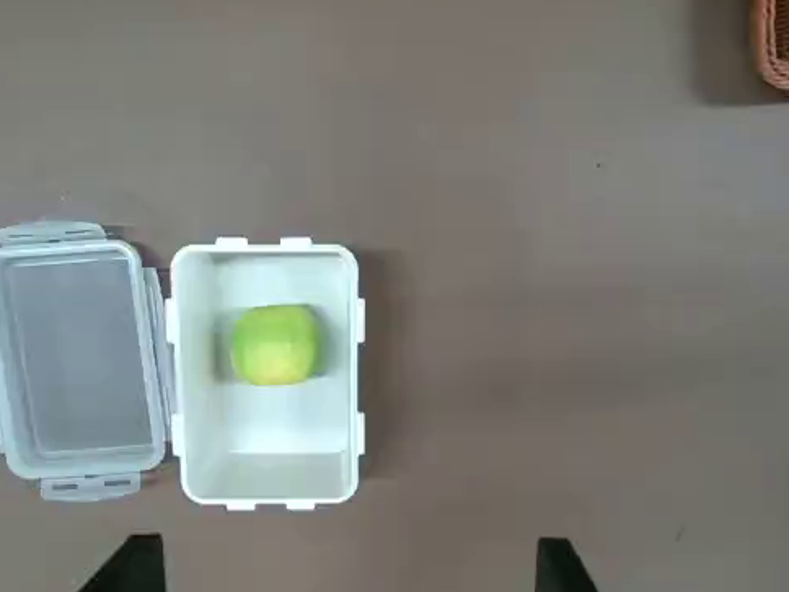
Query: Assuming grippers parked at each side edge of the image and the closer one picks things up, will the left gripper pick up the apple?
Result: yes
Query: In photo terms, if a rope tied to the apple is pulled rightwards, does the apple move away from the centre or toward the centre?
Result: toward the centre
